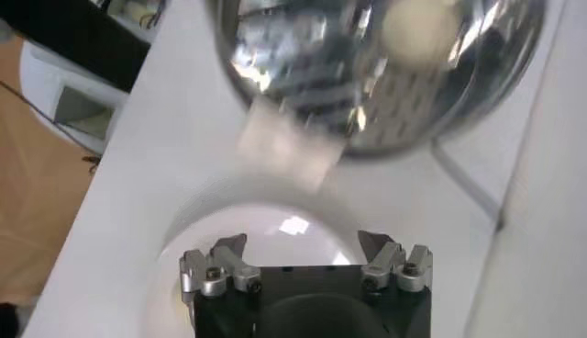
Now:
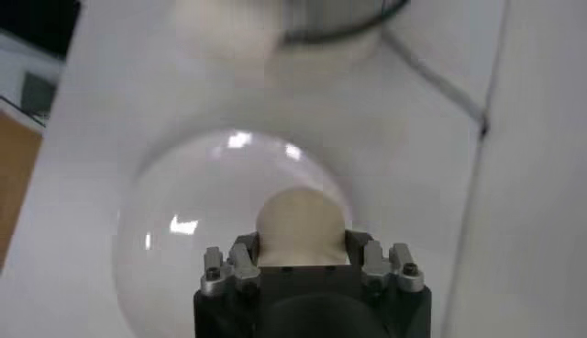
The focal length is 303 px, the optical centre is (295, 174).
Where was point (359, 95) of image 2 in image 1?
[387, 182]
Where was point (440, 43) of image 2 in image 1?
[468, 142]
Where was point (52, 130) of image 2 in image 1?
[102, 182]
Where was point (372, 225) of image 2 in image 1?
hidden
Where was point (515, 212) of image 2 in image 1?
[520, 312]
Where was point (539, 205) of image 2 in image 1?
[545, 308]
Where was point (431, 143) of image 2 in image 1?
[448, 236]
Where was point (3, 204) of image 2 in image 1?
[25, 199]
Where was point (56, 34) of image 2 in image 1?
[104, 59]
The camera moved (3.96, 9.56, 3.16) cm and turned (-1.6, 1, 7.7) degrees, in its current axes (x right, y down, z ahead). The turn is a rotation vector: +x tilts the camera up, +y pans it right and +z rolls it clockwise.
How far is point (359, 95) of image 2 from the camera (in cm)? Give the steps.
In image 1: (387, 182)
Lens distortion: small
Without the rotation = (387, 182) rotated by (1.6, -1, -7.7) degrees = (381, 162)
Parallax in y = 162 - 95 = 67 px
Pixels from centre = 162 - 174 = -12 px
Depth = (focal length · move down - pixels from centre · move ahead) / parallax = (303 · 9.56 - (-12) · 3.16) / 67 = (2896.68 - (-37.92)) / 67 = 2934.6 / 67 = 43.8 cm
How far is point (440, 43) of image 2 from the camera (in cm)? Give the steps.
In image 1: (468, 142)
Lens distortion: small
Without the rotation = (468, 142) rotated by (1.6, -1, -7.7) degrees = (455, 111)
Parallax in y = 111 - 43 = 68 px
Pixels from centre = 111 - 174 = -63 px
Depth = (focal length · move down - pixels from centre · move ahead) / parallax = (303 · 9.56 - (-63) · 3.16) / 68 = (2896.68 - (-199.08)) / 68 = 3095.76 / 68 = 45.5 cm
